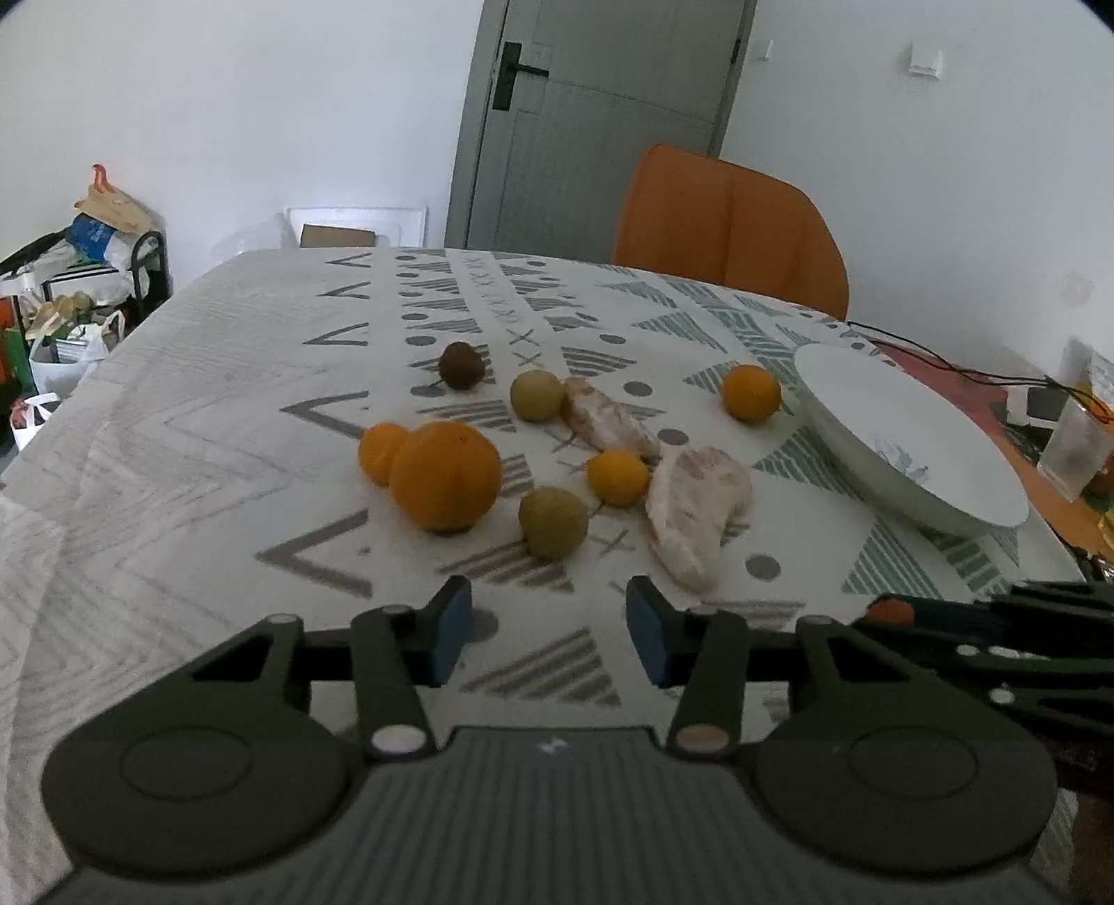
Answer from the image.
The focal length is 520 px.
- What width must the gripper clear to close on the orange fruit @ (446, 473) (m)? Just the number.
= 0.041
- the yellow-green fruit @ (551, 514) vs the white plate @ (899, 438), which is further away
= white plate
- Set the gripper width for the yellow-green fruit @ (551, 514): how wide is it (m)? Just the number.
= 0.026
